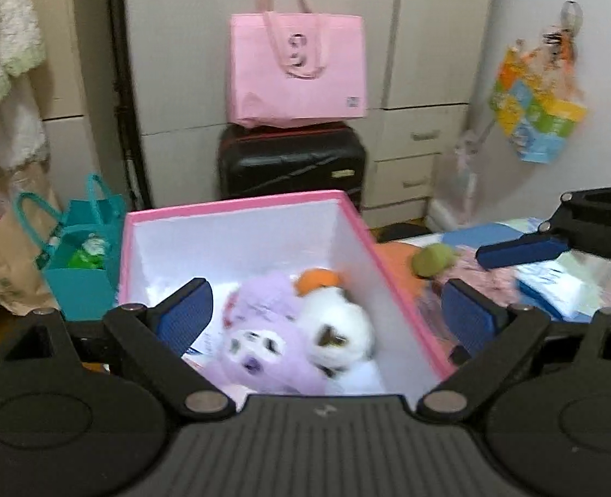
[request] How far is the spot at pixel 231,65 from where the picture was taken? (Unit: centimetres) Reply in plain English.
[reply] In camera coordinates, the spot at pixel 231,65 has a depth of 86.1 centimetres.
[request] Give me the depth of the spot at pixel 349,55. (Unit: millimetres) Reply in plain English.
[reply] The distance from the camera to the spot at pixel 349,55 is 889 millimetres.
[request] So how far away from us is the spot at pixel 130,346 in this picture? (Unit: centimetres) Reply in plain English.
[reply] The range from the camera to the spot at pixel 130,346 is 8.3 centimetres.
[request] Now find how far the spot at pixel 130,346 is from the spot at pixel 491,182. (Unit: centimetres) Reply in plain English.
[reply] Going straight from the spot at pixel 491,182 to the spot at pixel 130,346 covers 136.6 centimetres.
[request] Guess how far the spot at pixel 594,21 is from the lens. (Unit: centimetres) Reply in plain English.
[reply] Along the camera's viewing axis, the spot at pixel 594,21 is 68.1 centimetres out.
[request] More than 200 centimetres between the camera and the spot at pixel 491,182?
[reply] Nope.
